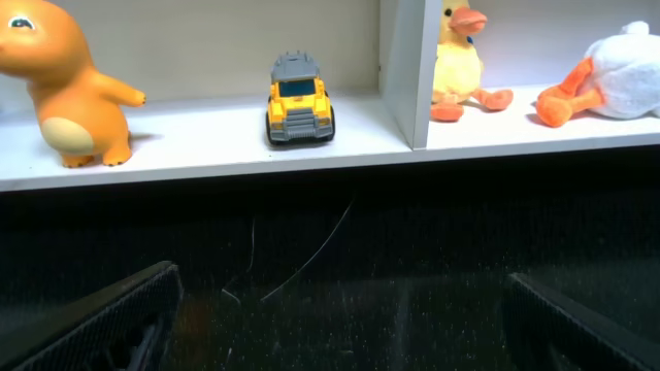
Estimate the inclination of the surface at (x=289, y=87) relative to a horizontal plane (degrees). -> 35
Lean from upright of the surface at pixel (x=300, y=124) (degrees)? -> 16
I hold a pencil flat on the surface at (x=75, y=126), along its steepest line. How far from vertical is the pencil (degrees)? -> 12
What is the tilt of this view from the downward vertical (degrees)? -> 56
